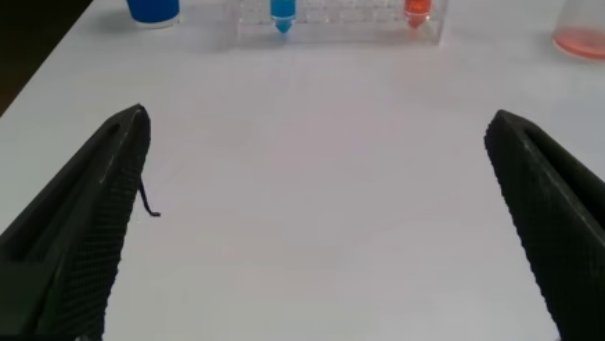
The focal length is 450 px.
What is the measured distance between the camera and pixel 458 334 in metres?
0.263

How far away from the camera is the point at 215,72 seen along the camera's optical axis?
1.484 feet

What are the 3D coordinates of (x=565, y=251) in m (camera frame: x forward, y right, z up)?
(0.089, 0.050, -0.015)

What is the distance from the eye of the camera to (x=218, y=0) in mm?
581

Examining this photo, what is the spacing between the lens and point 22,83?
1.767 metres

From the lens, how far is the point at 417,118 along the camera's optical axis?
0.400m

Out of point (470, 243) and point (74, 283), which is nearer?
point (74, 283)

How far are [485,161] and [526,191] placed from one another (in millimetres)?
276

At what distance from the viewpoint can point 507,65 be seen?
465mm

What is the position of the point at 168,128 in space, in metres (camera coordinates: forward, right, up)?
(0.387, -0.119, 0.037)

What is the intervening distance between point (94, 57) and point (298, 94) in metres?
0.237

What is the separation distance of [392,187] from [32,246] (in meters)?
0.288

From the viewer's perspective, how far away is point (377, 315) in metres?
0.270

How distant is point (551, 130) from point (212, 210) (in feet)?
0.958

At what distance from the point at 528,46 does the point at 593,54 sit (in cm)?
6.1

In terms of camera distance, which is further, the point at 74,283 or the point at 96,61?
the point at 96,61

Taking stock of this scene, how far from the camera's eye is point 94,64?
464mm

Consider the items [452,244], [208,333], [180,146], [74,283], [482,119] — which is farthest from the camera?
[482,119]

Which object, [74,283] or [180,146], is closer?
[74,283]

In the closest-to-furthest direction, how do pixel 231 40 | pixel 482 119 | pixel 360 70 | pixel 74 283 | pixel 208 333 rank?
1. pixel 74 283
2. pixel 208 333
3. pixel 482 119
4. pixel 360 70
5. pixel 231 40

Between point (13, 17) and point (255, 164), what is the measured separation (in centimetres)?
249.7

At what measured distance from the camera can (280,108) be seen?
1.341 feet

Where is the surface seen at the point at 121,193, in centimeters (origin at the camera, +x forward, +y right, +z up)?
(9.5, -3.9, -0.5)
